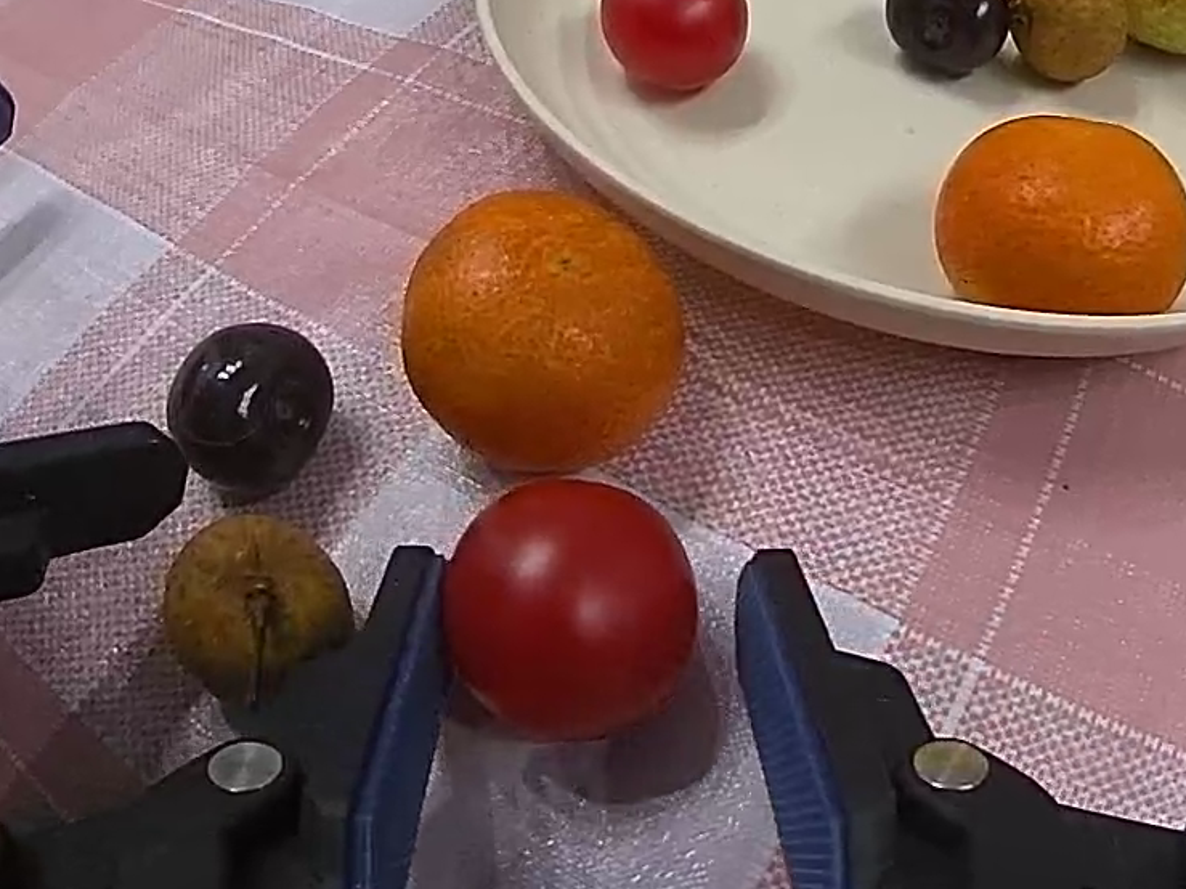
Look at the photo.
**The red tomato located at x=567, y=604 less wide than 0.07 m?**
Yep

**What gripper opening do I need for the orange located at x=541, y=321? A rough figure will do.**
0.04 m

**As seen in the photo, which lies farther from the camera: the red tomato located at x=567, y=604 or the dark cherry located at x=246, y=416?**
The dark cherry

